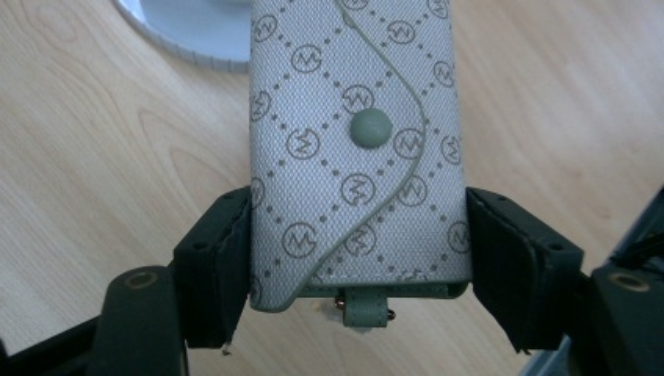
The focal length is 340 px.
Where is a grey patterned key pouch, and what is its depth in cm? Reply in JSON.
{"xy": [360, 238], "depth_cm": 8.1}
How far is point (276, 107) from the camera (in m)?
0.085
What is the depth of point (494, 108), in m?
0.257
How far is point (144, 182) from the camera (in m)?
0.194
